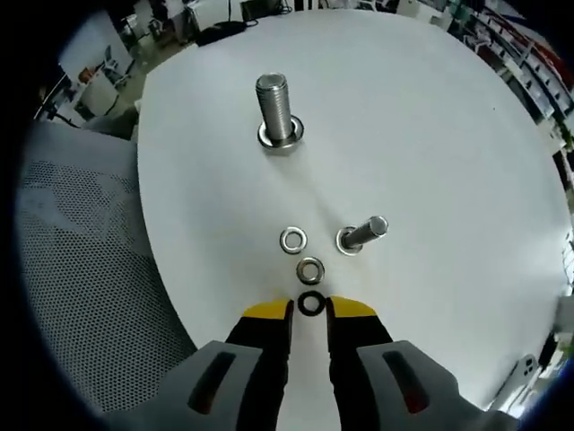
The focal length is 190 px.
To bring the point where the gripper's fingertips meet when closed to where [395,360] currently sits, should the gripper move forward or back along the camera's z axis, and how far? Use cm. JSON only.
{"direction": "back", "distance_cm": 8.2}

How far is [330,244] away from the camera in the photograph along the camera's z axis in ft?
0.441

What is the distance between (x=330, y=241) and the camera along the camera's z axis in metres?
0.135

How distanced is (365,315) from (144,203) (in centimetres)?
21.3

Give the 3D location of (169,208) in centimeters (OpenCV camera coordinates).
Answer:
(-12.0, -0.6, 14.4)

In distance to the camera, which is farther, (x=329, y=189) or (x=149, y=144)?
(x=149, y=144)

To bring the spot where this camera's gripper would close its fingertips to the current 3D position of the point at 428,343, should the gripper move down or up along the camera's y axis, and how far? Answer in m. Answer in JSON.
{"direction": "down", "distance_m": 0.058}

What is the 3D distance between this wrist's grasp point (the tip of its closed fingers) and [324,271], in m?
0.017

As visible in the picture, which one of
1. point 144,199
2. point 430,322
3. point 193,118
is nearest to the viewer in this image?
point 430,322

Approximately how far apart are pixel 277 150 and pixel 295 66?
138 millimetres

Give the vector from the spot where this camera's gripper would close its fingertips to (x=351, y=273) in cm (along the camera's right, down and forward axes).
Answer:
(2.5, -1.4, 0.2)

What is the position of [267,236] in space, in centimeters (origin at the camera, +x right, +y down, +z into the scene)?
(-2.4, 1.5, 13.7)

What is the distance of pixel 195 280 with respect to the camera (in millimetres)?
129

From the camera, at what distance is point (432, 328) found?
114mm

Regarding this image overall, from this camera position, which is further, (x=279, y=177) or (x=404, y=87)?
(x=404, y=87)

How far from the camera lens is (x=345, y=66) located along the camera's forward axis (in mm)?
187

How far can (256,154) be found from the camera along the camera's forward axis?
153 millimetres

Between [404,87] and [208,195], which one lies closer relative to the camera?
[208,195]

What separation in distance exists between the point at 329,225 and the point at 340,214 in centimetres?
1.2

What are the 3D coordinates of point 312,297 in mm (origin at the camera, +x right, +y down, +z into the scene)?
(8, 58, 126)

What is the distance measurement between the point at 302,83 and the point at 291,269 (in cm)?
19.4

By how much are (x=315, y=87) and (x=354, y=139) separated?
0.082 metres

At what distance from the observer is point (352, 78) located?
179 mm

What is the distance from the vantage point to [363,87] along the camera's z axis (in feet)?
0.574

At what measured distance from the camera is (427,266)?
5.03 inches

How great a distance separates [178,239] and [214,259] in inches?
1.59

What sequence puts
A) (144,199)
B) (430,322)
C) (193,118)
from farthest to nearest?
(193,118), (144,199), (430,322)
